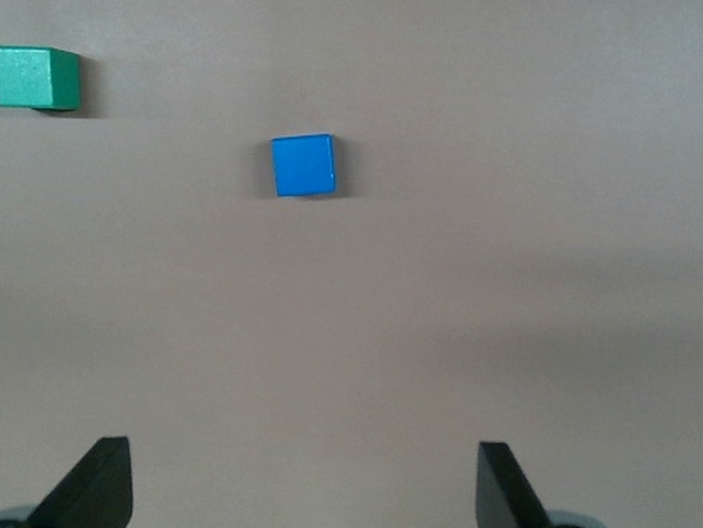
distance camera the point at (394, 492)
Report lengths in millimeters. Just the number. 624
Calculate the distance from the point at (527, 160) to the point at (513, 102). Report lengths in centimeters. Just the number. 5.5
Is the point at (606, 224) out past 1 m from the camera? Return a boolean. False
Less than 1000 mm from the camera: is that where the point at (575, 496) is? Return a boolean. True
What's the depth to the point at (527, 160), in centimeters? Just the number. 54.6
